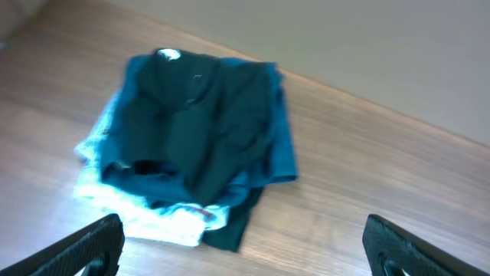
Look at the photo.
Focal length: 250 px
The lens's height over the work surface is 0.414 m.
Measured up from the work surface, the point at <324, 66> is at 0.049 m.
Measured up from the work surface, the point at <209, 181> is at 0.118 m.
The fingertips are 0.315 m off the work surface.
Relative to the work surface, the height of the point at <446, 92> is 0.099 m.
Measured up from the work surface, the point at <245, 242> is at 0.000 m.
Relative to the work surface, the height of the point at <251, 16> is 0.099 m.
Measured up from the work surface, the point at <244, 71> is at 0.127 m.
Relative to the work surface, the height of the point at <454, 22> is 0.219 m.
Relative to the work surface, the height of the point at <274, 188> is 0.000 m.
